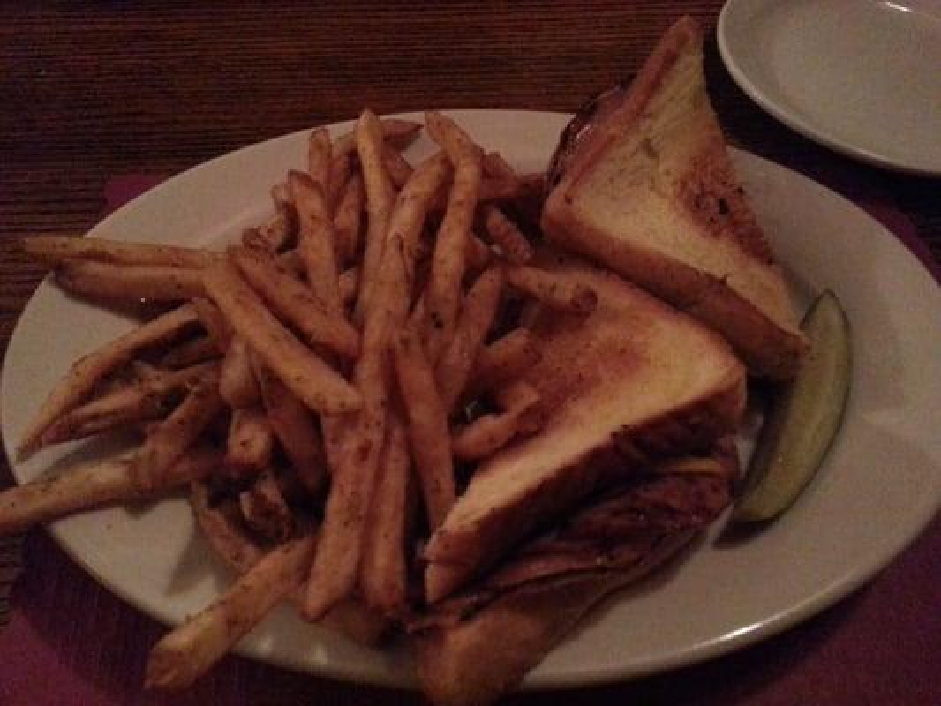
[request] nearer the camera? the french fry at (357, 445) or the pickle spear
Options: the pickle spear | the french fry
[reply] the french fry
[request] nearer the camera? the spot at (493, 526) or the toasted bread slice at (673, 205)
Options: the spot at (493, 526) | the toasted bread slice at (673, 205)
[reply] the spot at (493, 526)
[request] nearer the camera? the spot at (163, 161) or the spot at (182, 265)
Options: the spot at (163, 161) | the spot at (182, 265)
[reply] the spot at (182, 265)
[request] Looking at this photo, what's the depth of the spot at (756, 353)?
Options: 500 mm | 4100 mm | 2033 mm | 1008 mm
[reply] 500 mm
